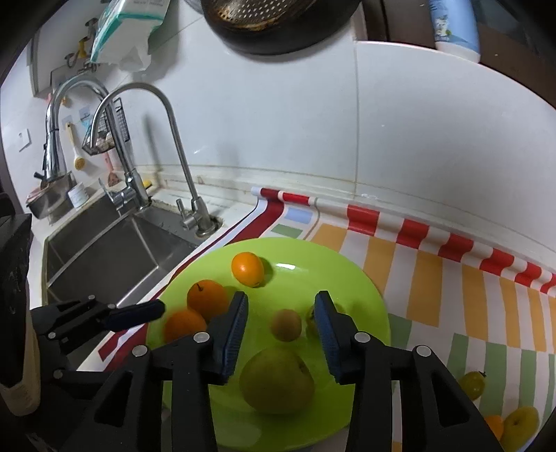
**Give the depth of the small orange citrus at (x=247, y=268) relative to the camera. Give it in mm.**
Roughly 206 millimetres.

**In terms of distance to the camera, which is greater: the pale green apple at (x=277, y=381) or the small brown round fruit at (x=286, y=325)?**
The small brown round fruit.

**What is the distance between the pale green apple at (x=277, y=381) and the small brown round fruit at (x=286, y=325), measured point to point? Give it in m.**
Roughly 0.048 metres.

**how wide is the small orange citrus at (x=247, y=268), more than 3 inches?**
Nope.

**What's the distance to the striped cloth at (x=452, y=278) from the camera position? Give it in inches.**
Roughly 7.6 inches.

